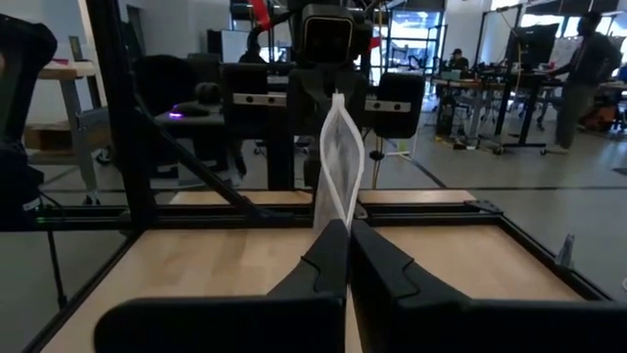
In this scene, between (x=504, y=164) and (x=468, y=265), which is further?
(x=504, y=164)

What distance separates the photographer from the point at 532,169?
3.49m

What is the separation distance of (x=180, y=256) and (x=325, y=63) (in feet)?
1.37

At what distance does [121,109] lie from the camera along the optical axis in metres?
0.53

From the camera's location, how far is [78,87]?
7.011 feet

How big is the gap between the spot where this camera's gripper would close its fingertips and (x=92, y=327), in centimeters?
44.6

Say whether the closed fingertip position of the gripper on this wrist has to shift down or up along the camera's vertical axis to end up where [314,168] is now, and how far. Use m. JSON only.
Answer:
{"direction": "up", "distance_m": 0.036}

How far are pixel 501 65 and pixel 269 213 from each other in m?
4.51

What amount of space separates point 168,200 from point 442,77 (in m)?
4.95

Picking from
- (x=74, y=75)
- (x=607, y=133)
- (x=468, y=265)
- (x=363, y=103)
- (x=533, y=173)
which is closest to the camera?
(x=363, y=103)

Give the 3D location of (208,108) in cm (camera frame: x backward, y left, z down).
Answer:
(-109.2, 37.4, -24.0)

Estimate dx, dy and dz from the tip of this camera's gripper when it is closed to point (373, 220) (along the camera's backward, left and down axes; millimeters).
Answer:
(-540, -107, 68)

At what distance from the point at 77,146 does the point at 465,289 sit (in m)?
2.58

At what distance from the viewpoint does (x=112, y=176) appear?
271.2 centimetres

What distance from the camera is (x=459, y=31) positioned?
5.00 metres

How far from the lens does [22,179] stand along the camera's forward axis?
1.920ft

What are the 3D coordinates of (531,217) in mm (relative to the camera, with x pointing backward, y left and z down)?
(-2441, -1671, 306)

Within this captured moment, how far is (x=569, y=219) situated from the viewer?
2417mm

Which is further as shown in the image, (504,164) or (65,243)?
(504,164)

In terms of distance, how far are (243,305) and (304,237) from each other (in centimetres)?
57.9

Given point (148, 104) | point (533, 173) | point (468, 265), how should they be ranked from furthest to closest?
1. point (533, 173)
2. point (148, 104)
3. point (468, 265)

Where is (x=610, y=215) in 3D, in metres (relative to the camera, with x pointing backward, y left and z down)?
(-2.495, -2.343, 0.298)

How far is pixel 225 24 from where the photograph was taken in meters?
4.84

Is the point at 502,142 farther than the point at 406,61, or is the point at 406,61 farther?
the point at 406,61

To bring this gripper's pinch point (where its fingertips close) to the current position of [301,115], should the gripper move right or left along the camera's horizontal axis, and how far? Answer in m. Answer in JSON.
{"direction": "left", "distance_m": 0.025}

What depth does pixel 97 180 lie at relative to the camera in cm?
263.6

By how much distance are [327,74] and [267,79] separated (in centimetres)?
5.8
